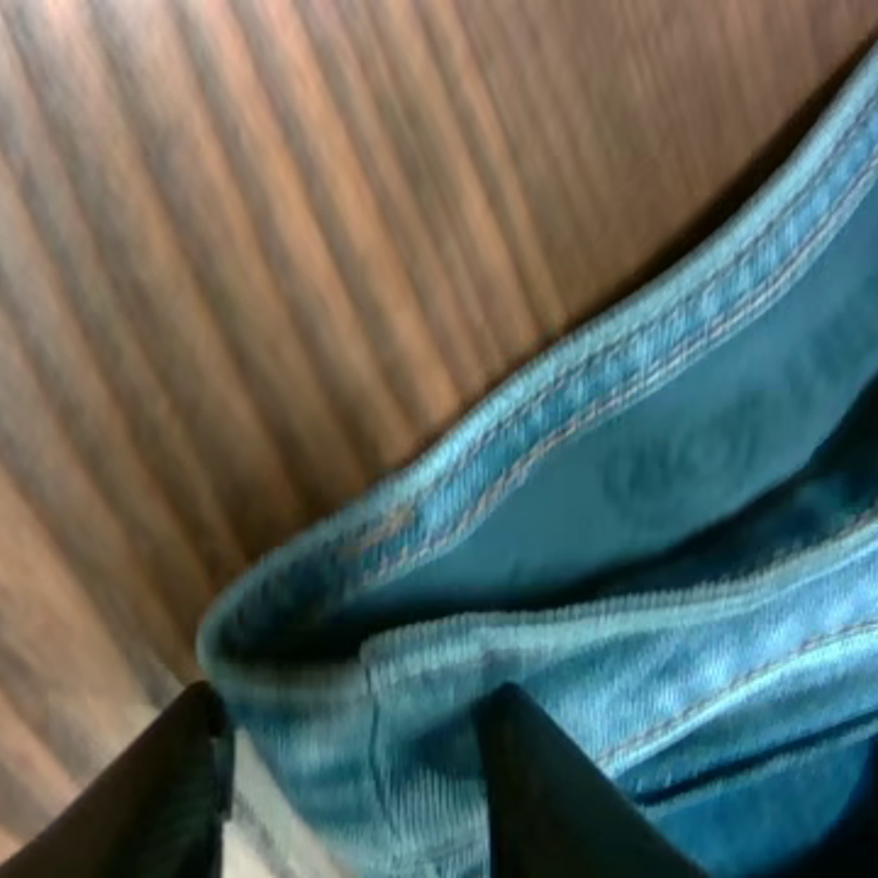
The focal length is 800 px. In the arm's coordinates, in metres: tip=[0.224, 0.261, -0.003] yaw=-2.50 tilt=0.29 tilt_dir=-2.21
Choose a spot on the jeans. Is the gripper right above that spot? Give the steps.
Jeans: at (764, 532)
Where the gripper would land: (350, 709)
Offset right in the image: about 0.060 m
Offset up in the image: about 0.015 m
Image right, in the arm's axes = (cos(yaw), sin(yaw)) = (cos(-2.50), sin(-2.50)) = (-0.801, -0.598)
Image up, in the arm's axes = (-sin(yaw), cos(yaw)) = (0.598, -0.801)
Move = offset right * image right + offset up * image up = 0.060 * (-0.801, -0.598) + 0.015 * (0.598, -0.801) = (-0.039, -0.048) m
Goal = tip + move = (0.224, 0.261) + (-0.039, -0.048) = (0.185, 0.213) m
Length of the move = sqrt((-0.039)^2 + (-0.048)^2) = 0.062 m
Lined up (within 0.02 m)? 0.062 >= 0.02, so no
